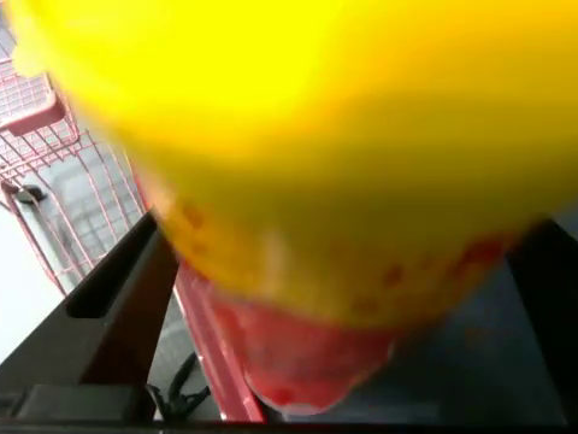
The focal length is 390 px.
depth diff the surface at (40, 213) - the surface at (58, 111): 0.72 m
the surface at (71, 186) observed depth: 1.37 m
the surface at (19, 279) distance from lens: 1.25 m
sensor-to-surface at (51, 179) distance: 1.39 m
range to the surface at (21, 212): 1.29 m
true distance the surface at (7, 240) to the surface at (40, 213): 0.12 m
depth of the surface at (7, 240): 1.31 m
